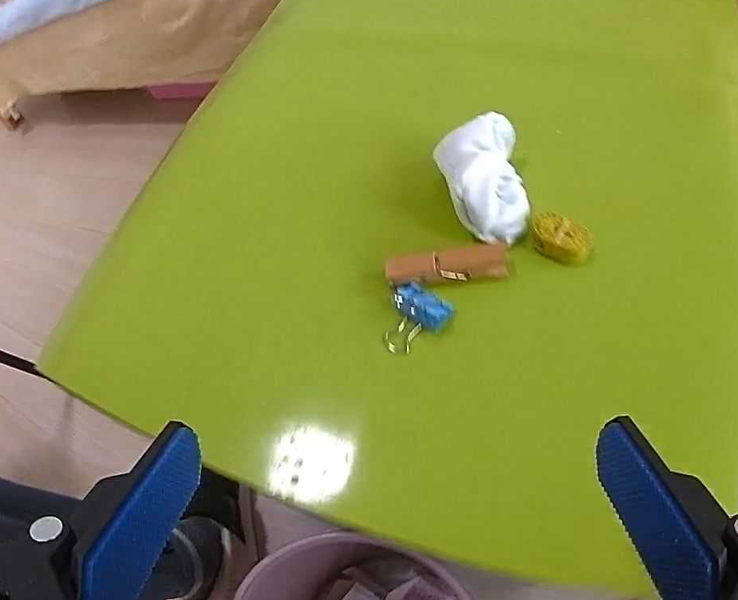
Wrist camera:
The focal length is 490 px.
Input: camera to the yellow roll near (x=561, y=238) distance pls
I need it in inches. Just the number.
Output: 9.1
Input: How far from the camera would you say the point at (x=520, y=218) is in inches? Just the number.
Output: 9.5
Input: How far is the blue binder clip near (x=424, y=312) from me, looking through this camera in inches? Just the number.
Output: 9.1
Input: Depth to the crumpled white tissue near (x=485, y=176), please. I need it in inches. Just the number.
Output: 8.9
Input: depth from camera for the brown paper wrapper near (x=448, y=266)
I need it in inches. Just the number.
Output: 9.3
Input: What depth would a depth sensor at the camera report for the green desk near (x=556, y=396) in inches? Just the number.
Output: 8.1
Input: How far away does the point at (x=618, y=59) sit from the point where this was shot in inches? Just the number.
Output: 12.2
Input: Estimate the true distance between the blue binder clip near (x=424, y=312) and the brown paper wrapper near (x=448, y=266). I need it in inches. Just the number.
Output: 1.0
